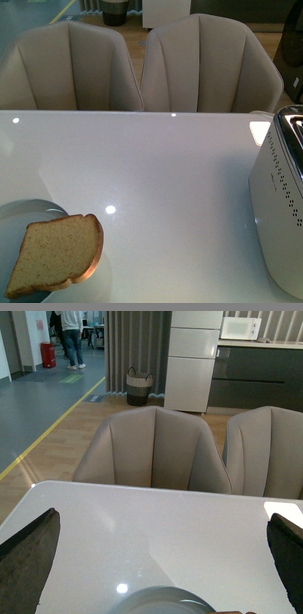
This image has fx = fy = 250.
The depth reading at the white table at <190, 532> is 0.60m.
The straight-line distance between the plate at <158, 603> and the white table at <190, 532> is 0.20m.
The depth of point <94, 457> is 0.78m.
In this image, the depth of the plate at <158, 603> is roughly 0.43m.
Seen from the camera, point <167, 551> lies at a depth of 0.54m.
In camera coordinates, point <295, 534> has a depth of 0.09m.
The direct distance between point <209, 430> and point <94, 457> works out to 0.36m.
